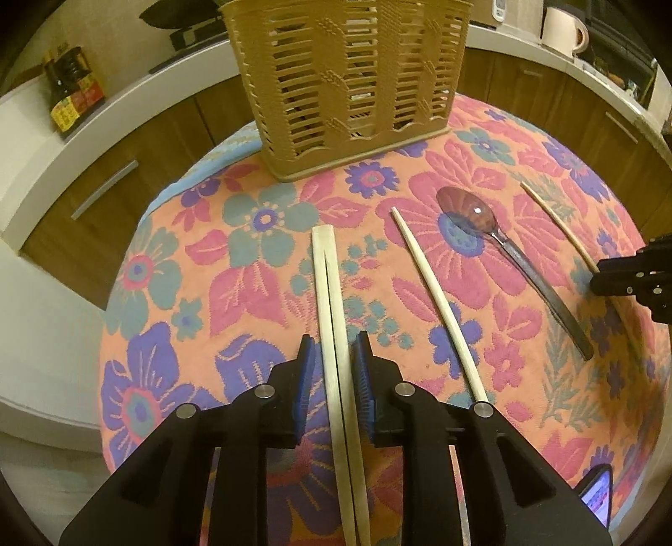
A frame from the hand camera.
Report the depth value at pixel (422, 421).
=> 2.5 in.
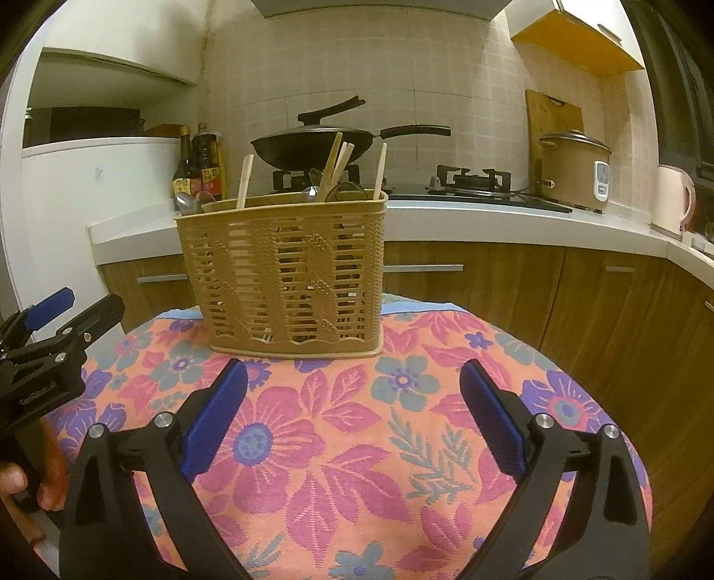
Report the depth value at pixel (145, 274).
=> 17.2 in.
